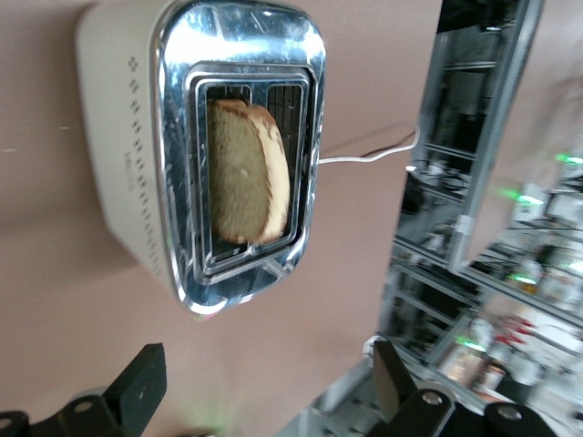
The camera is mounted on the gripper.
Operator: How far away does the bread sit from the point where this was shot?
Robot: The camera is 24.2 cm from the bread.
Operator: Quick sanity check: pixel (x=271, y=233) more than 39 cm out from the camera?
Robot: Nope
Operator: is the camera less than 20 cm away from pixel (x=53, y=223)
Robot: Nope
